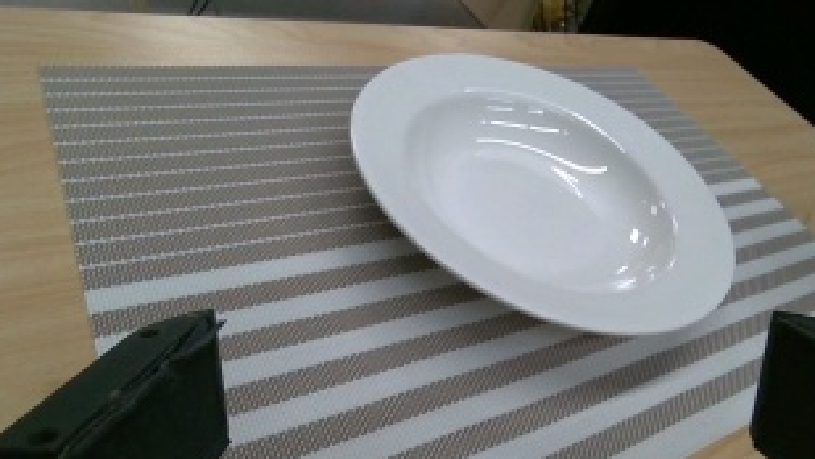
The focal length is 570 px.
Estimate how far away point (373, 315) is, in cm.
24.9
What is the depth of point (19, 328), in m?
0.200
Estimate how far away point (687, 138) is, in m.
0.450
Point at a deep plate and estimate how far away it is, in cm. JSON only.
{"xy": [539, 188], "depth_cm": 34.1}
